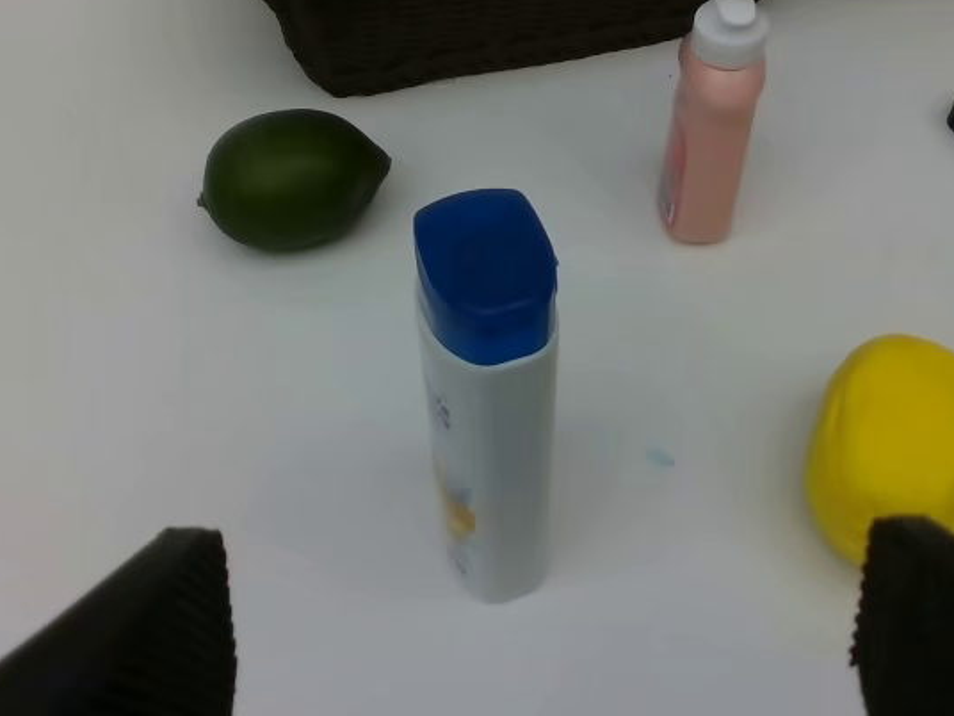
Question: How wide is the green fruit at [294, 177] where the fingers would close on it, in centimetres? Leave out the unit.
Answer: 6.6

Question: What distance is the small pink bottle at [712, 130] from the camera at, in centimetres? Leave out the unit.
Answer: 43.0

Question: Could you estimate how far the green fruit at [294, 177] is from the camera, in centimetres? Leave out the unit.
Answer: 44.7

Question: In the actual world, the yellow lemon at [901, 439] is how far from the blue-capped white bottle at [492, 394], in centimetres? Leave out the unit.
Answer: 16.5

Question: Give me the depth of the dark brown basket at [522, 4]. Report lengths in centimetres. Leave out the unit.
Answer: 51.1

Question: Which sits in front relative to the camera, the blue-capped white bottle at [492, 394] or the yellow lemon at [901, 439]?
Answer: blue-capped white bottle

